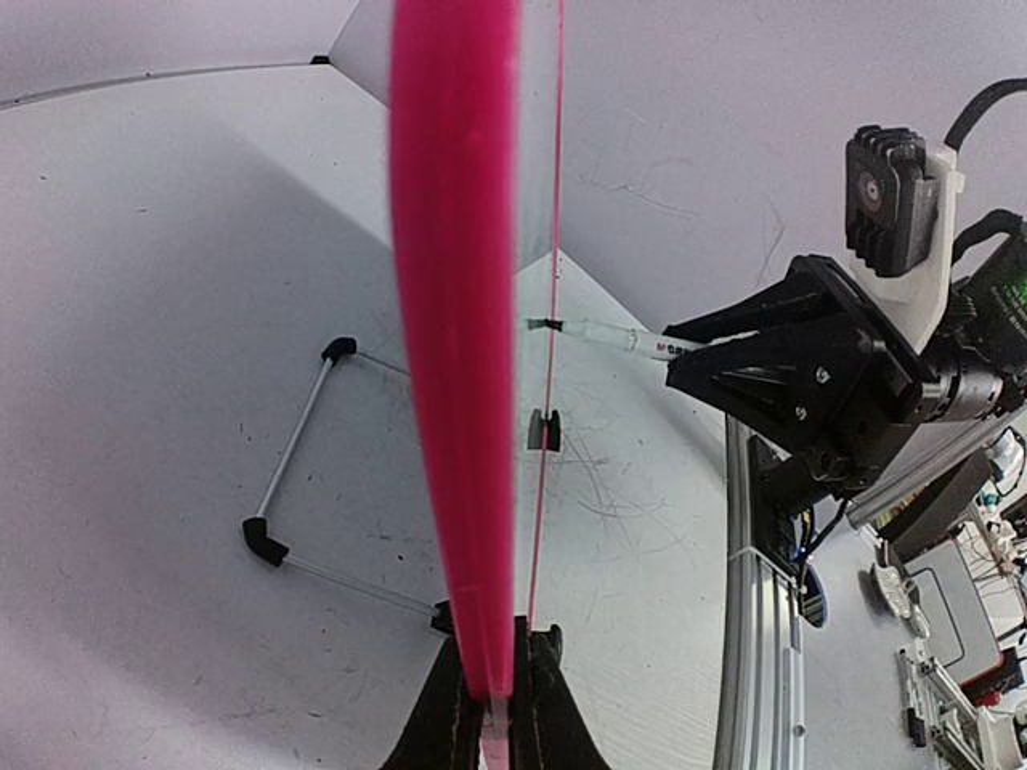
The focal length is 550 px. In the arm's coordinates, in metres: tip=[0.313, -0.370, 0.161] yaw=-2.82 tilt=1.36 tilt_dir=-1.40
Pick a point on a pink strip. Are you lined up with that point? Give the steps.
Pink strip: at (446, 289)
Where the gripper would land, going straight down: (287, 741)
Gap right in the picture ≈ -0.050 m, ignoring height (the point only appears right of the landing spot because of the viewpoint)
Gap up in the picture ≈ -0.010 m, ignoring height (the point only appears above the landing spot because of the viewpoint)
Picture right, in the arm's axes = (cos(yaw), sin(yaw)) = (cos(-2.82), sin(-2.82)) = (-0.949, -0.316)
Picture up, in the arm's axes = (-sin(yaw), cos(yaw)) = (0.316, -0.949)
Move = gap right * picture right + gap up * picture up = -0.050 * (-0.949, -0.316) + (-0.010) * (0.316, -0.949) = (0.044, 0.025) m
Goal = tip + move = (0.313, -0.370) + (0.044, 0.025) = (0.357, -0.345) m
Distance to move = sqrt(0.044^2 + 0.025^2) = 0.051 m
Lined up (within 0.02 m)? 0.051 >= 0.02, so no
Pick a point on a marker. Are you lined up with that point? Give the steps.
Marker: at (639, 344)
Where the gripper would land, going straight down: (287, 741)
Gap right in the picture ≈ 0.056 m
Gap up in the picture ≈ 0.124 m
Picture right, in the arm's axes = (cos(yaw), sin(yaw)) = (cos(-2.82), sin(-2.82)) = (-0.949, -0.316)
Picture up, in the arm's axes = (-sin(yaw), cos(yaw)) = (0.316, -0.949)
Move = gap right * picture right + gap up * picture up = 0.056 * (-0.949, -0.316) + 0.124 * (0.316, -0.949) = (-0.014, -0.135) m
Goal = tip + move = (0.313, -0.370) + (-0.014, -0.135) = (0.299, -0.505) m
Distance to move = sqrt((-0.014)^2 + (-0.135)^2) = 0.136 m
Lined up (within 0.02 m)? 0.136 >= 0.02, so no
